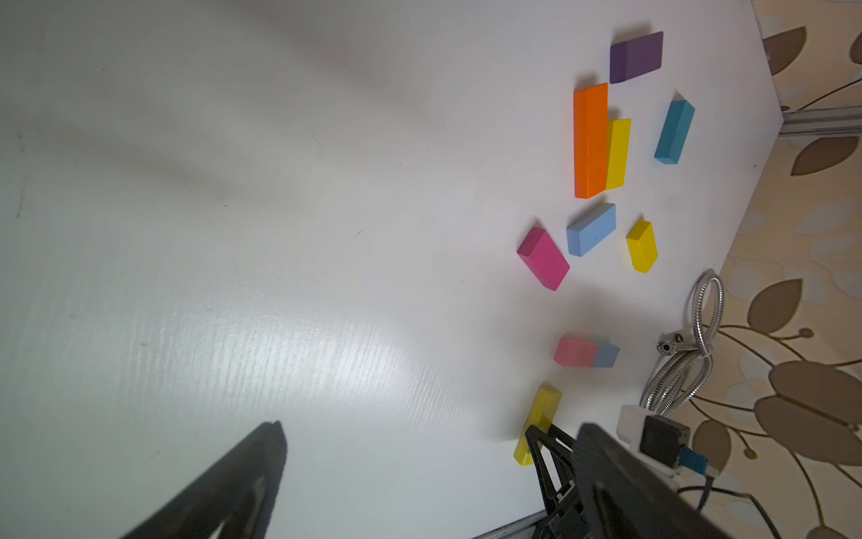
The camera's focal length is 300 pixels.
The orange block at 591,99 width? Tell me briefly.
=> Something like 3.0 centimetres.
Find the distance between the blue block at 680,113 and the camera. Answer in a sentence.
=> It's about 33.4 centimetres away.
Does the pink block at 540,253 surpass 2 centimetres in width? Yes or no?
=> yes
Find the distance between the purple block at 635,55 and the camera. Answer in a sentence.
=> I'd estimate 27.0 centimetres.
At what distance from the camera does the orange block at 591,99 appear? Tell me briefly.
=> Depth: 25.6 centimetres.
